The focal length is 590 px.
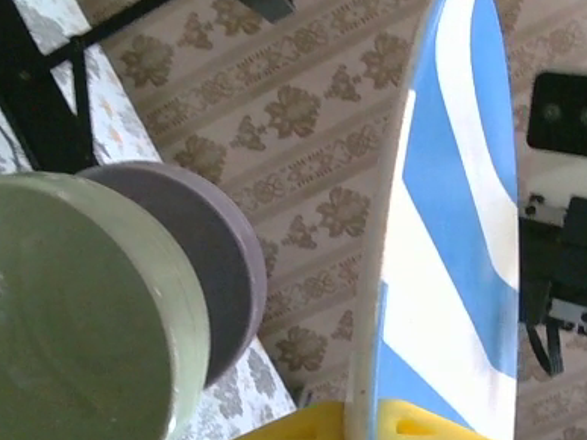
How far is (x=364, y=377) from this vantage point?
74 millimetres

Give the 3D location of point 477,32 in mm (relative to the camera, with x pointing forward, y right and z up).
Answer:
(155, 49, 51)

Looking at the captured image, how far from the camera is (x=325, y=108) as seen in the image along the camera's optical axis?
729mm

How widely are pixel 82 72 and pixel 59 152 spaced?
61mm

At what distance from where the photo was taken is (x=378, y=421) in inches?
3.19

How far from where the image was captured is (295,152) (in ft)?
2.451

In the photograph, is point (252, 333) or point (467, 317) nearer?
point (467, 317)

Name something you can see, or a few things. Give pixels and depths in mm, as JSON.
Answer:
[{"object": "cream-green bowl", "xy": [23, 351], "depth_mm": 312}, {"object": "lilac bowl", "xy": [213, 260], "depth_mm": 350}]

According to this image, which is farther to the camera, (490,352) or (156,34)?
(156,34)

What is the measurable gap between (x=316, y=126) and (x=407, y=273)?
0.618 meters

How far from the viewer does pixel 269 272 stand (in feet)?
2.572

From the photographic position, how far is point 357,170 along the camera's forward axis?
2.417 feet

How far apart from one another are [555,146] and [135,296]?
0.210 meters

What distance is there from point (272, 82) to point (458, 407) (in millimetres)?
617

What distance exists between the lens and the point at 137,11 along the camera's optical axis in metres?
0.407

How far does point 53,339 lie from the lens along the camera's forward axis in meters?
0.312

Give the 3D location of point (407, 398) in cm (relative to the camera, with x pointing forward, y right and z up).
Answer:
(13.2, 2.6, -4.0)

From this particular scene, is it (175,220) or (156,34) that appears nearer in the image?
(175,220)
